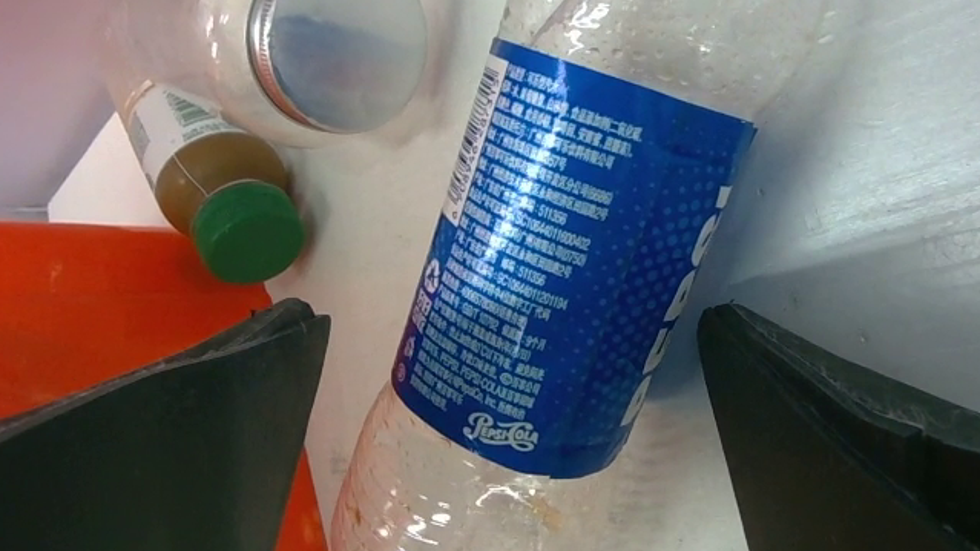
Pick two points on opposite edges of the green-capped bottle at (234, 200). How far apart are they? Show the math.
Actual span: about 10.0 cm
Edge pixels: (143, 92), (289, 266)
Span in the image = sqrt((289 - 143)^2 + (266 - 92)^2) = 227 px
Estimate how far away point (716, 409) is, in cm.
14.1
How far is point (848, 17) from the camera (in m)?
0.131
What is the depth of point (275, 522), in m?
0.120
